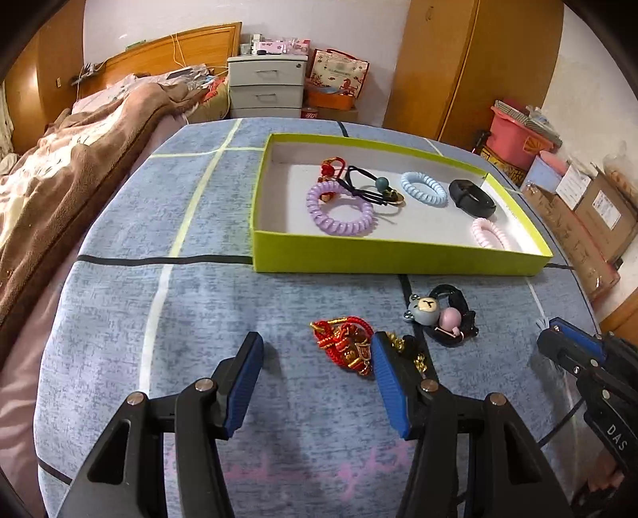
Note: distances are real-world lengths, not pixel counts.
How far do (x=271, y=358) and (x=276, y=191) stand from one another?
0.454ft

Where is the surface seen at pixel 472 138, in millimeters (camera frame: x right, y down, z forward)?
(725, -629, 828)

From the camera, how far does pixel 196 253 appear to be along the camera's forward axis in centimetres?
15.0

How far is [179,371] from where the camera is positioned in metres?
0.105

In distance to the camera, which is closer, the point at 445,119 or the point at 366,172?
the point at 366,172

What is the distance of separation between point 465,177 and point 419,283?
0.651 ft

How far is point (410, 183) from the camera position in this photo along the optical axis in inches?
9.32

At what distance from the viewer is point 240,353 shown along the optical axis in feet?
0.321

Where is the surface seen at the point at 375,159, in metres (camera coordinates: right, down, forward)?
(0.065, -0.123, 0.236)

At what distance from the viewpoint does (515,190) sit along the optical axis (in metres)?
0.310

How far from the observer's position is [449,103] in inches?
28.99

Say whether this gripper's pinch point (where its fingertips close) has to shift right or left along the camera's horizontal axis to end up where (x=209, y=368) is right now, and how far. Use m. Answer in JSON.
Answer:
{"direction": "left", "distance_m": 0.053}

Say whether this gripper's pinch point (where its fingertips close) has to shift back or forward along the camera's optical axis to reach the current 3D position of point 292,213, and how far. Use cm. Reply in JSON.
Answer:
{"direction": "forward", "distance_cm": 5.2}

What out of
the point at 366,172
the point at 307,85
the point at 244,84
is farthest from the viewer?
the point at 307,85

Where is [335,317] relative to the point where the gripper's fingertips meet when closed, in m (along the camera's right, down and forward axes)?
(0.012, -0.011, 0.006)

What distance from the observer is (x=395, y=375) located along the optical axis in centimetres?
8.3

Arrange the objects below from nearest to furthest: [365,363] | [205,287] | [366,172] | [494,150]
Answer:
[365,363]
[205,287]
[366,172]
[494,150]

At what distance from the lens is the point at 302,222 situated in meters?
0.177

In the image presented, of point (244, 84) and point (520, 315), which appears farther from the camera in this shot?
point (244, 84)

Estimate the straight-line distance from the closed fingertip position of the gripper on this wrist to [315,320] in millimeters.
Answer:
10

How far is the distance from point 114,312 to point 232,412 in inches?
4.31

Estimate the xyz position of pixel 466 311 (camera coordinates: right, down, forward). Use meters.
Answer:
(0.098, 0.024, 0.136)

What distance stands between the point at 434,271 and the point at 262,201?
0.445 ft

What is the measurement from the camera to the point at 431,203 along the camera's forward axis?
212mm

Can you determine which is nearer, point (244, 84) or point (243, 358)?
point (243, 358)

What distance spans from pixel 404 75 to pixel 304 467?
1718 millimetres

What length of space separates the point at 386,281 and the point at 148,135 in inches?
26.01
